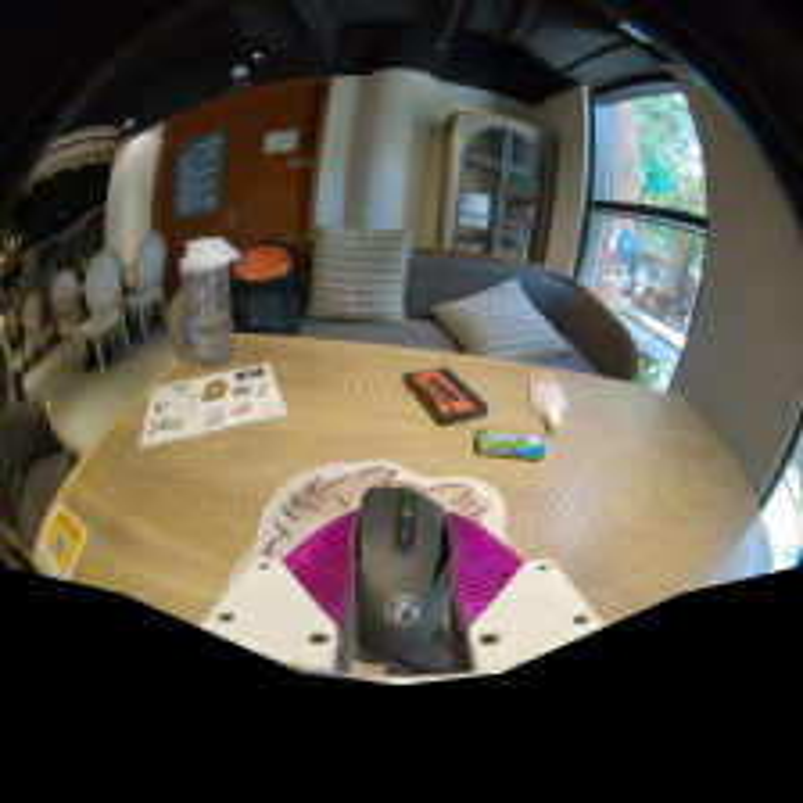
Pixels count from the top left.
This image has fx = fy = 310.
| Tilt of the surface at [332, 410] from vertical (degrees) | 90 |
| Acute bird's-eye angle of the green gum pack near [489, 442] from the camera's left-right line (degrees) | 8 |
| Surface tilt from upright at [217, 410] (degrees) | 90 |
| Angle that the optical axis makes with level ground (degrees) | 33 |
